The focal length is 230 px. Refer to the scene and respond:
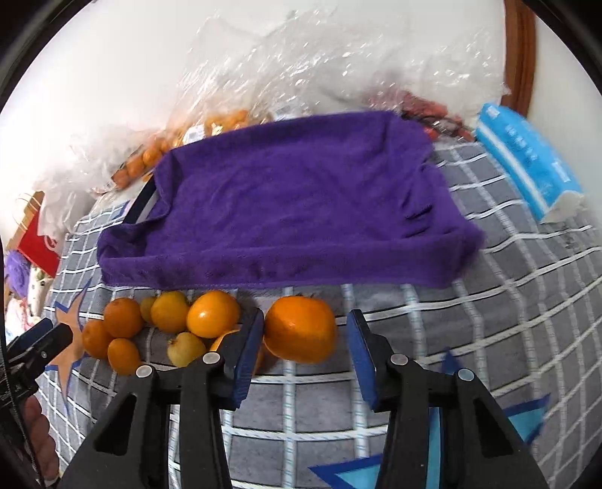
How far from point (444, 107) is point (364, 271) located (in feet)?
1.015

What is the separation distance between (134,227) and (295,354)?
0.225m

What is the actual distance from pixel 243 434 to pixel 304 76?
0.368 metres

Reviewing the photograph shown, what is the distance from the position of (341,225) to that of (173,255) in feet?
0.444

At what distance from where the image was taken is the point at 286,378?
0.428 ft

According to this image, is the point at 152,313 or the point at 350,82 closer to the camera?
the point at 152,313

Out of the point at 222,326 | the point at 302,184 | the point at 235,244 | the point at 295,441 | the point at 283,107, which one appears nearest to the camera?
the point at 295,441

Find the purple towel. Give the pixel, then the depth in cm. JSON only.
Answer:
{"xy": [285, 203], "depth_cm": 21.2}

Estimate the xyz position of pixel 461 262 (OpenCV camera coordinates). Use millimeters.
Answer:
(110, 4, 137)

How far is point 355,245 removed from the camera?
0.136 m

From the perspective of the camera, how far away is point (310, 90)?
25.1 centimetres

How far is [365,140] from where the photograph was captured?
0.788 feet

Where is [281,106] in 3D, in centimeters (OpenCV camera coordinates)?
(-3.3, -20.9, 27.5)

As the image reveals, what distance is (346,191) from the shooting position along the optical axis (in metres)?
0.206

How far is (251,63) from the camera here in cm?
25.9

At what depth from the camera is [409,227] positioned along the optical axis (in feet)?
0.555

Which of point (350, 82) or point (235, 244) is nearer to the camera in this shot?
point (235, 244)

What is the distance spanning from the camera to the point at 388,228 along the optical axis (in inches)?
6.83
